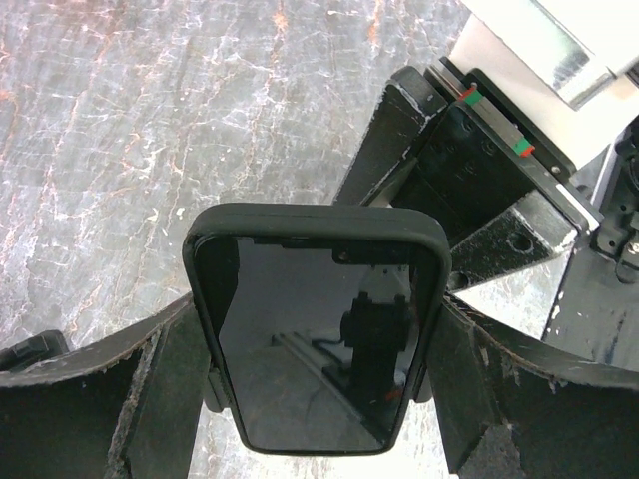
### does the black phone @ (314, 329) sit closer to the lens than the surface at (50, 186) does
(yes/no)
Yes.

### For this image, determine the depth of the surface at (403, 100).
133 millimetres.

### Which has the larger depth value, the surface at (374, 194) or the surface at (73, 213)?
The surface at (73, 213).

### camera to the surface at (219, 149) distance pls
379 millimetres.

### What is the distance between the camera and the surface at (399, 101)?
135 millimetres.

### In three-dimensional space, how far apart are the black phone @ (314, 329) and the surface at (44, 365)?
71 millimetres.

